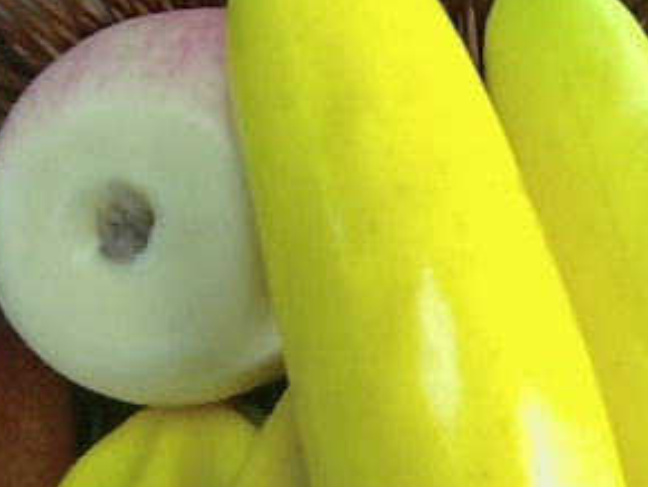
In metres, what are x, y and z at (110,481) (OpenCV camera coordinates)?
(-0.043, 0.048, 0.219)

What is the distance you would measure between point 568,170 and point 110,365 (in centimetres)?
9.2

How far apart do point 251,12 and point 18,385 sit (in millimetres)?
104

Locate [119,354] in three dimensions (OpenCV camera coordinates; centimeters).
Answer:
(-3.7, 2.0, 19.6)

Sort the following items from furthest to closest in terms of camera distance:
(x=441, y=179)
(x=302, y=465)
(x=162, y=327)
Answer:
(x=162, y=327) → (x=302, y=465) → (x=441, y=179)

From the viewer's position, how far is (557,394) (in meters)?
0.137

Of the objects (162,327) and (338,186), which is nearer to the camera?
(338,186)

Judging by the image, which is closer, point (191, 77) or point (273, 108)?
point (273, 108)

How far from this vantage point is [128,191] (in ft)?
0.614

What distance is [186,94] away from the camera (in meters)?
0.185

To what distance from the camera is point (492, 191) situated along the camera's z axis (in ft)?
0.480

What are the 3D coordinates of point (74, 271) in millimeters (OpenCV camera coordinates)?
(-45, 5, 193)

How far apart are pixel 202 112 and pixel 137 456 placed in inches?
2.96

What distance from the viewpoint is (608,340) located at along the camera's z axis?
0.157 m

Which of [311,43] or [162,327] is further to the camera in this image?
[162,327]

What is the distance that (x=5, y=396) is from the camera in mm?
224

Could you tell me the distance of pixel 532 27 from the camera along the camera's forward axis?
0.584 ft

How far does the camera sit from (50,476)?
233 millimetres

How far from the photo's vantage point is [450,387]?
13.3 centimetres

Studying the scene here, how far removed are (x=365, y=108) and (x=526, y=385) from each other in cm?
4.5

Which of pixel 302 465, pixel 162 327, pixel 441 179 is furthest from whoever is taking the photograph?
pixel 162 327

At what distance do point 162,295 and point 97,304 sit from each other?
0.013 m

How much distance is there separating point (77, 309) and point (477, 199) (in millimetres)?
85
